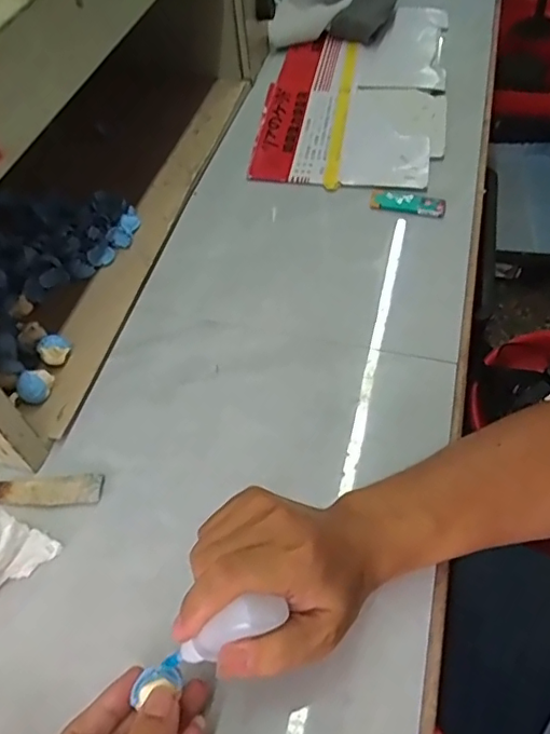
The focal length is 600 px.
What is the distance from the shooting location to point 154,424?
51.4cm

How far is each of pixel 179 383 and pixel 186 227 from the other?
0.594 feet

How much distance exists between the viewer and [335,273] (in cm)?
58.1

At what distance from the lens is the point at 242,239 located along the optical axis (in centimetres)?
61.0

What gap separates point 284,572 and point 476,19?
79.8cm

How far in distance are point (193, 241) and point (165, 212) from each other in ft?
0.157

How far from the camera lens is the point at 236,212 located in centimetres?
63.1

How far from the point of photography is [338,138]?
0.688 m

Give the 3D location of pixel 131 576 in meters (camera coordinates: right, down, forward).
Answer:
(-0.103, 0.149, 0.450)

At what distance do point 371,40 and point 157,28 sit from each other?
30.0 centimetres

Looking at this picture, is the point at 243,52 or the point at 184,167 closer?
the point at 184,167

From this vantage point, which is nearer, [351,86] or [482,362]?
[351,86]

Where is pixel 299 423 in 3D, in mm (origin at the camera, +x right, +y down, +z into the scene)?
(21, 47, 511)

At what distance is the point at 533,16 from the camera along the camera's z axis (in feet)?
5.052

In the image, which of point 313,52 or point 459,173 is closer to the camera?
point 459,173

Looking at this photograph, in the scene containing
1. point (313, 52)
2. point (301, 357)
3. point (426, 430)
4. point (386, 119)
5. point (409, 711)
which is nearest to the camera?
point (409, 711)

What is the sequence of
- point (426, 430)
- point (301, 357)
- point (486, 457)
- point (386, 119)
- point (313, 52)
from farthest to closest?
point (313, 52) → point (386, 119) → point (301, 357) → point (426, 430) → point (486, 457)

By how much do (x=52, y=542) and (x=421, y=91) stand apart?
64.6 cm

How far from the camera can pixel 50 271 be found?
1.918 feet

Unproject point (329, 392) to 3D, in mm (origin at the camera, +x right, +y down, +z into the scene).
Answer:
(47, 21, 521)

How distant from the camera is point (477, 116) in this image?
68.0 cm

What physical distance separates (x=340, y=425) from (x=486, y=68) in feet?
1.800

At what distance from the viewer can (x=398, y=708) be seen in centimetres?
38.7
